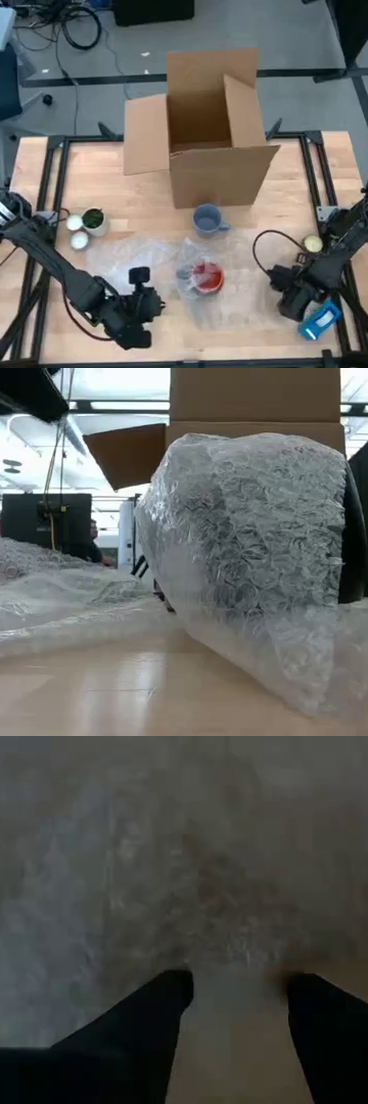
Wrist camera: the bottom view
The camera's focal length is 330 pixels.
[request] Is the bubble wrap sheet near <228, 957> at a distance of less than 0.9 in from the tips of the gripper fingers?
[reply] yes
